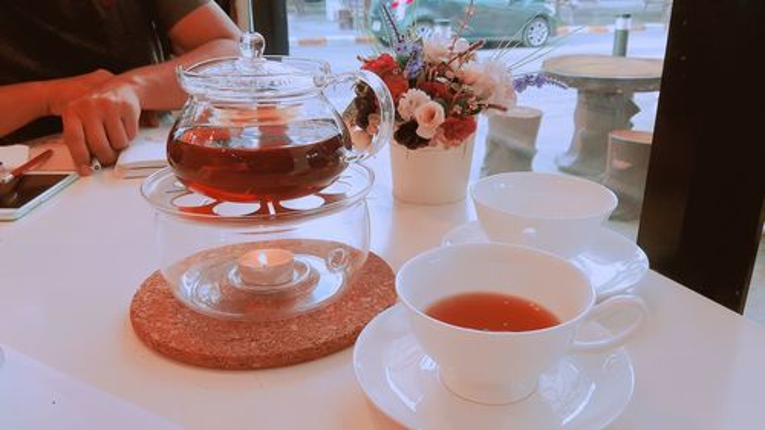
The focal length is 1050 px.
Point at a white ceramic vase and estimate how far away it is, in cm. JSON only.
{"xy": [432, 173], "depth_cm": 86.7}
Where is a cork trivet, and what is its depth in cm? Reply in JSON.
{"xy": [259, 335], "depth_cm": 65.4}
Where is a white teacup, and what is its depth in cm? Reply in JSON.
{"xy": [504, 351], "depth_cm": 55.4}
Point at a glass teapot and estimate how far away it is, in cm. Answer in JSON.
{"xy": [266, 126], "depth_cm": 70.8}
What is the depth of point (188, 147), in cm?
69.5
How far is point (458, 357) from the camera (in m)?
0.565
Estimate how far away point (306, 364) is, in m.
0.643
